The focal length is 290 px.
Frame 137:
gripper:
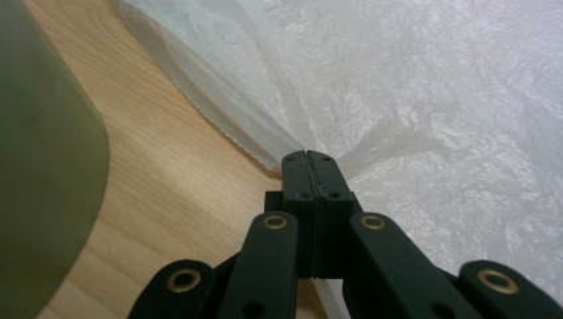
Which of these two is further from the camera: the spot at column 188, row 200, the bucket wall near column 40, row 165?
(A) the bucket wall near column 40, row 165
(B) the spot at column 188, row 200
B
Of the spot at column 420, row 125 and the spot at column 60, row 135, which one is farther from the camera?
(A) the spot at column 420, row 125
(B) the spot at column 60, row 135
A
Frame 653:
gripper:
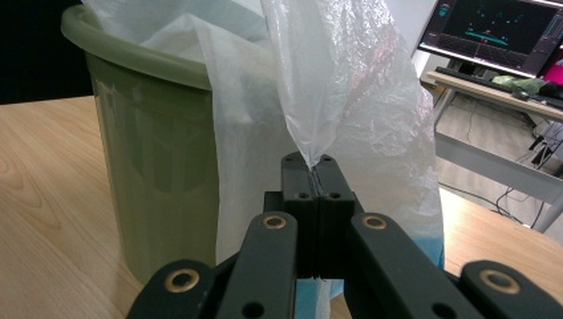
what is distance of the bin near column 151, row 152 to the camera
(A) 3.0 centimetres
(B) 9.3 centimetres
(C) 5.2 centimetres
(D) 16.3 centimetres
D
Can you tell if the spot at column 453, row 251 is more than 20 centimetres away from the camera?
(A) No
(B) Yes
B
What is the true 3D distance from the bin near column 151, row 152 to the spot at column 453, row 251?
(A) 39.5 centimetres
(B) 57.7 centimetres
A
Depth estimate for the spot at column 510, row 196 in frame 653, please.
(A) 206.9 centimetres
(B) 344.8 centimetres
A
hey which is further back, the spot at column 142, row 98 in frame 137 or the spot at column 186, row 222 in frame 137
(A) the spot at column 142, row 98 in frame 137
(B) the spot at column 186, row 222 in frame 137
A
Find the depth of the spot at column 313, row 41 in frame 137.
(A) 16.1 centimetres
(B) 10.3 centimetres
A
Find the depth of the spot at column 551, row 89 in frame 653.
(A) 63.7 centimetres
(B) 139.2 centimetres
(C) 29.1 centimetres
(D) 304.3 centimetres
B
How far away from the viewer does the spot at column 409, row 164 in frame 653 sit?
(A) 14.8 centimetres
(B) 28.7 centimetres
A
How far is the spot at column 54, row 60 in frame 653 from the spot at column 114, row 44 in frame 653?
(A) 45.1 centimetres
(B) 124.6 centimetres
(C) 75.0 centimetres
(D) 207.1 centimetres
B
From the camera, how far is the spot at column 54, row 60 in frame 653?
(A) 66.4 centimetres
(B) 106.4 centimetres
B
